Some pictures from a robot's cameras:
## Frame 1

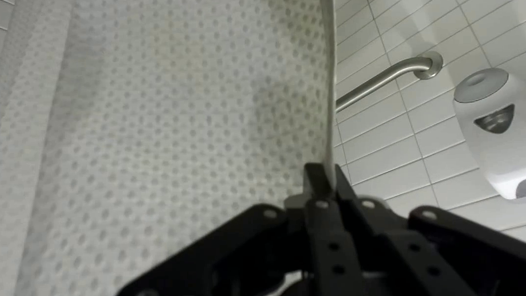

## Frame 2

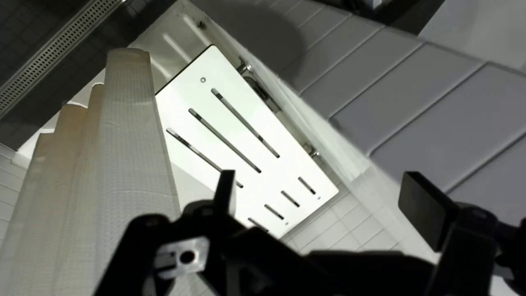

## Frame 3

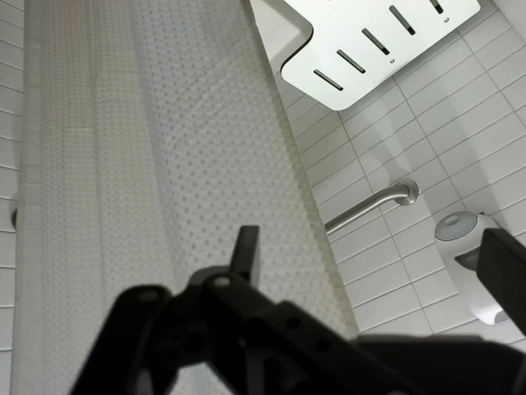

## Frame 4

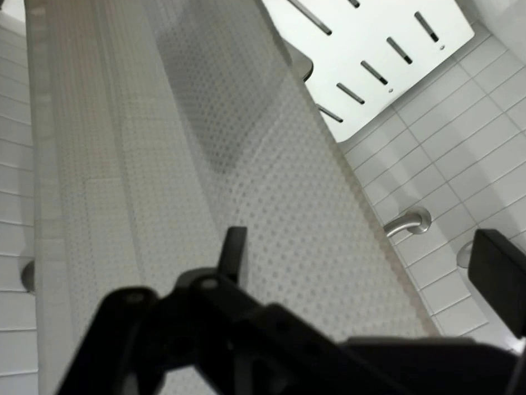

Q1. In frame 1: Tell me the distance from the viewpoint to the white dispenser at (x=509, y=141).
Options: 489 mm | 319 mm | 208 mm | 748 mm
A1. 748 mm

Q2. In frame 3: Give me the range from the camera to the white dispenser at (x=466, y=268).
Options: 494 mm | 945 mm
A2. 945 mm

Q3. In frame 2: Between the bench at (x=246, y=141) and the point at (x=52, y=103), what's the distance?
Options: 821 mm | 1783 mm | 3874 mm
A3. 821 mm

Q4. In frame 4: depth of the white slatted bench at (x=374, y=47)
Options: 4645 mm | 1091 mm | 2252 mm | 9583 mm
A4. 1091 mm

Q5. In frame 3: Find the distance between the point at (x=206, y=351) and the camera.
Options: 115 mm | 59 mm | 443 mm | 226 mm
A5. 115 mm

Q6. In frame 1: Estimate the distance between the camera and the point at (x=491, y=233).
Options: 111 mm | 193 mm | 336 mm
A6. 111 mm

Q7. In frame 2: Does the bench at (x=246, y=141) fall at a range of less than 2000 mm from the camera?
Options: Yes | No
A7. Yes

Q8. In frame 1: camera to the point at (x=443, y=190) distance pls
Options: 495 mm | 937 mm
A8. 937 mm

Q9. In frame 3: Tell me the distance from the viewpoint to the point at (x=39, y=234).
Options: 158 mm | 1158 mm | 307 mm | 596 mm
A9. 596 mm

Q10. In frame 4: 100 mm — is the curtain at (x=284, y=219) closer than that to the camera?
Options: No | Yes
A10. No

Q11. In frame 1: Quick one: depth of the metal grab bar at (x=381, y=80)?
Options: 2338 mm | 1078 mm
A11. 1078 mm

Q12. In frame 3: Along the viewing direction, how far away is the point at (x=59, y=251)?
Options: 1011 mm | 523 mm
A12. 523 mm

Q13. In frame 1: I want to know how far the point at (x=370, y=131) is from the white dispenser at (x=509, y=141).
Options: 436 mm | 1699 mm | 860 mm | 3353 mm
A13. 436 mm

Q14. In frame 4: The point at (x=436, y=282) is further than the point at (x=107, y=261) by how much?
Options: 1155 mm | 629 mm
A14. 629 mm

